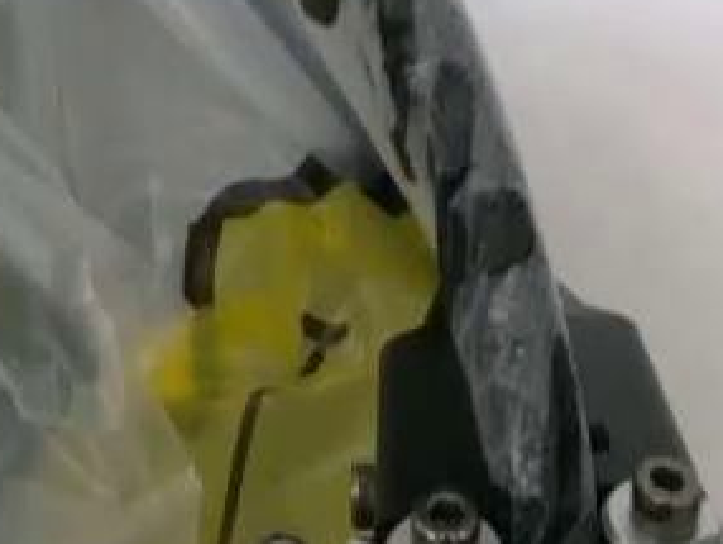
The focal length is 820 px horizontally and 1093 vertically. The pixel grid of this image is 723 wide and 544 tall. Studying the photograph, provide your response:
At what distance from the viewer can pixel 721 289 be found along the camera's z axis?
1.173ft

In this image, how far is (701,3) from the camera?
12.25 inches

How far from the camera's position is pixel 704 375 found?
0.375 m

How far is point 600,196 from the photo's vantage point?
34.4cm

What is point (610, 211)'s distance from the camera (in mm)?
347

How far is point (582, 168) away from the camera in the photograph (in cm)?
34.0

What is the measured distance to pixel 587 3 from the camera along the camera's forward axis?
1.031 feet

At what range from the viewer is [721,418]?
1.260ft

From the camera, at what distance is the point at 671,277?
0.357m
